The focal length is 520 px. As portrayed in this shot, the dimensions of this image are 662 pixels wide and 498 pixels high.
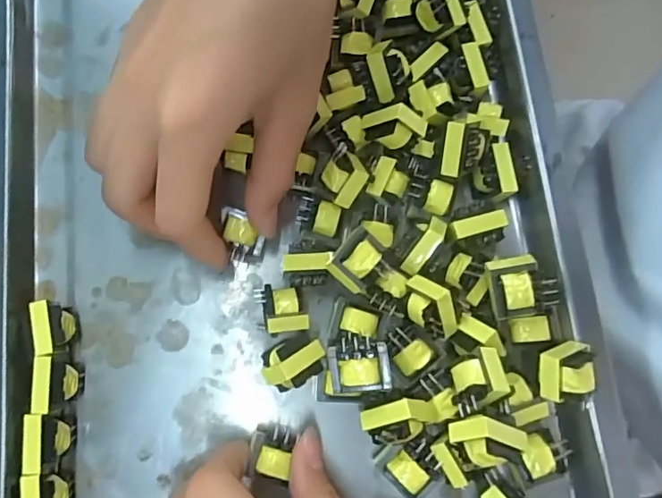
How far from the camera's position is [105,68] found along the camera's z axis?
27.1 cm

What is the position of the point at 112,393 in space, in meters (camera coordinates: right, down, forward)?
(-0.108, 0.071, 0.245)

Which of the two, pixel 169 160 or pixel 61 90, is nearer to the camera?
pixel 169 160

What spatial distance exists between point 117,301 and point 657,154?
0.278m

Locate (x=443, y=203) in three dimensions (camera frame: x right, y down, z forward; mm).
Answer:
(51, -22, 257)

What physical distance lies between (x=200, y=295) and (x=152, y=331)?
30 mm

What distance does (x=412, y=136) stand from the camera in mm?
244

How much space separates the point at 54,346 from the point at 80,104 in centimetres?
13.2

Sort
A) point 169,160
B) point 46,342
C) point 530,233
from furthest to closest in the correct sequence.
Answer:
point 530,233 > point 46,342 > point 169,160

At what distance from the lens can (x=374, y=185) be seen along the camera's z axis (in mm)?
250

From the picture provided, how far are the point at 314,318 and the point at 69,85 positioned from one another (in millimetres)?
184

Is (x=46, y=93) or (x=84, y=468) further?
(x=46, y=93)

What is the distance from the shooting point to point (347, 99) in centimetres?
25.7

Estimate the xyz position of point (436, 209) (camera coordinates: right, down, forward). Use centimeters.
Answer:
(4.8, -1.9, 25.9)

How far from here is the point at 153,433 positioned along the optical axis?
0.803 feet

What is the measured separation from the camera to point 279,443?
0.230 metres

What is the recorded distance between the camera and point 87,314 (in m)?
0.249

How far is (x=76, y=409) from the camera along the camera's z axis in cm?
24.2

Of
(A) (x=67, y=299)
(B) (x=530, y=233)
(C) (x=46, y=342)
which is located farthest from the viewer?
(B) (x=530, y=233)

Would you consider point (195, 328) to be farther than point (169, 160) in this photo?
Yes

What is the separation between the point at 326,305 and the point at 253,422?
0.067 meters

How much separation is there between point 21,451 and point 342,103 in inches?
8.60

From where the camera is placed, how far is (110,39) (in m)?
0.271
